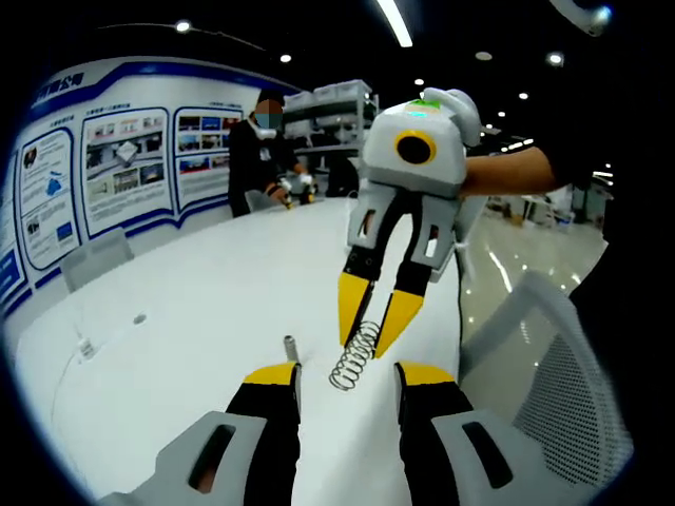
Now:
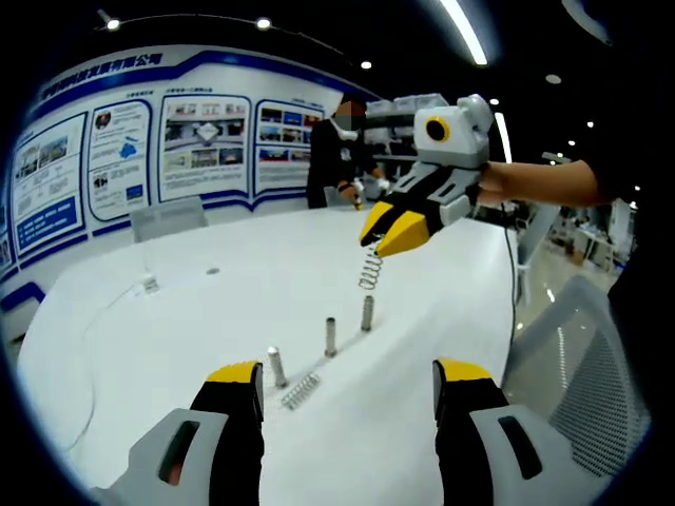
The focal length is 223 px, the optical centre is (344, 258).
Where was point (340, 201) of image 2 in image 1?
[266, 204]
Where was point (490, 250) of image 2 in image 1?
hidden
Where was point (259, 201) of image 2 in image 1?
[185, 216]
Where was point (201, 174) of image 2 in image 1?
[125, 198]
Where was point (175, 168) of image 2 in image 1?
[99, 196]
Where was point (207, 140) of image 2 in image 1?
[127, 161]
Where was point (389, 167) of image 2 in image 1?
[312, 160]
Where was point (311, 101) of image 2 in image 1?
[229, 102]
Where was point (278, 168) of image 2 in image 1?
[200, 178]
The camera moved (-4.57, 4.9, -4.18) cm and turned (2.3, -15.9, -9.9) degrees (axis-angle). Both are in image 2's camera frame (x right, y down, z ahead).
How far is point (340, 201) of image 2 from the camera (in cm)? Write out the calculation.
In image 1: (266, 204)
Lens distortion: small
Without the rotation = (266, 204) rotated by (-2.3, 15.9, 9.9) degrees = (340, 209)
Parallax in y = 209 - 201 = 8 px, too small to triangulate
Depth by eye ~ 156.7 cm
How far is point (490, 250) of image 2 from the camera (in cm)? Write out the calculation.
In image 1: hidden, so can't triangulate
Depth by eye ~ 76.6 cm
